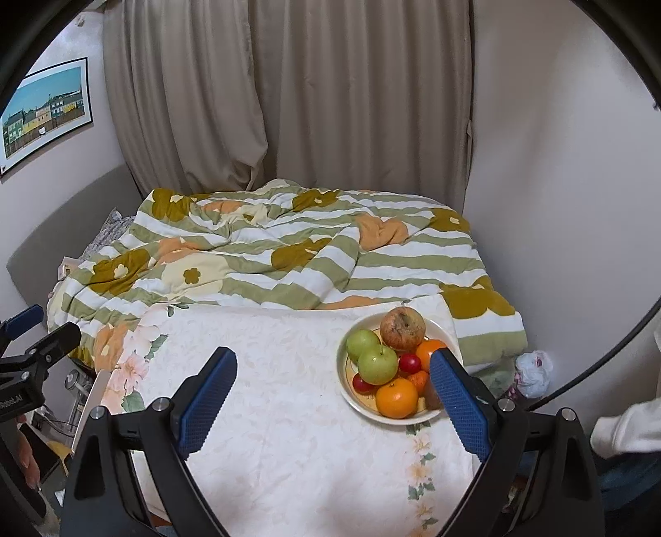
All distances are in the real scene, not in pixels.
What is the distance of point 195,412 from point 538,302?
0.97 m

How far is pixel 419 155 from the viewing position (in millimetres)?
1265

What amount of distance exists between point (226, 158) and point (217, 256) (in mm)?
756

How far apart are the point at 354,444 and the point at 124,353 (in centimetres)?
48.5

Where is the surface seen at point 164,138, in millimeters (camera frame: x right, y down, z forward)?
(-1018, -879, 1106)

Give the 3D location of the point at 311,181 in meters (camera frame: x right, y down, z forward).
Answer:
(-0.120, -0.616, 1.454)

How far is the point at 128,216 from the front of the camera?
1148 mm

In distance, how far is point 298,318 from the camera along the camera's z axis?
465 mm

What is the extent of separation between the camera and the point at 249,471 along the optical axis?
0.26m

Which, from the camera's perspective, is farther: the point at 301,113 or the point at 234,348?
the point at 301,113

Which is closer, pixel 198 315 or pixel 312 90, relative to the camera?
pixel 198 315

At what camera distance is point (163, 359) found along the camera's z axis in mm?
388

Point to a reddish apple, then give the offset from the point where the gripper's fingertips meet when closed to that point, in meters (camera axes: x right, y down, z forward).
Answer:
[403,329], offset (0.105, 0.032, 0.231)

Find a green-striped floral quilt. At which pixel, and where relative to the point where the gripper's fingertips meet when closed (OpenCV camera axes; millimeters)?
(289, 248), offset (-147, -156, 748)

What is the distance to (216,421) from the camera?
0.31 m

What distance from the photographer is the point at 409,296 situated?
2.224 feet

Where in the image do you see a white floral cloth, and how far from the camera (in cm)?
(281, 397), 34.9 cm

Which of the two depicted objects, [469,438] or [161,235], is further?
[161,235]

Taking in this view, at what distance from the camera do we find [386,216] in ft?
3.55

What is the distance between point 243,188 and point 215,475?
147.2 cm

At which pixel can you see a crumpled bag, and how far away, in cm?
[533, 368], 58.1 cm
